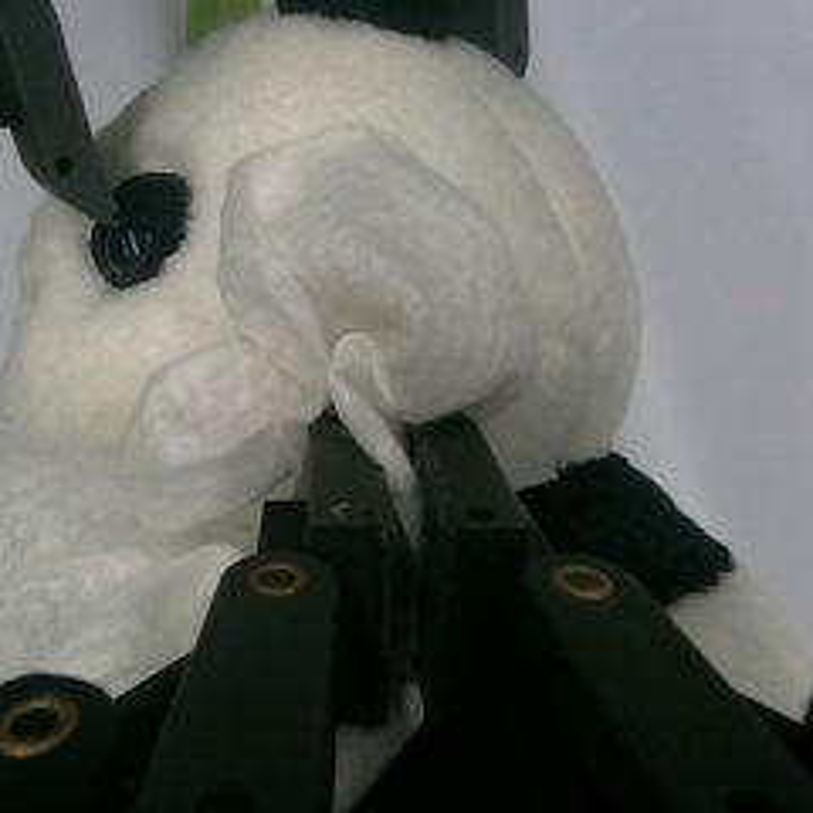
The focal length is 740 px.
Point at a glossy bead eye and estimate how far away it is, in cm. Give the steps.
Location: (133, 245)
Endpoints: (112, 281), (174, 172)
Size in pixels = √((174 - 112)² + (281 - 172)²) = 125 px
Real size ≈ 2.3 cm
Depth = focal length × real size / size in pixels = 740 × 2.3 / 125 = 13.6 cm
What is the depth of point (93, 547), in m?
0.109
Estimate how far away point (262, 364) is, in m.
0.105
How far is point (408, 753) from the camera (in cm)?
8.5
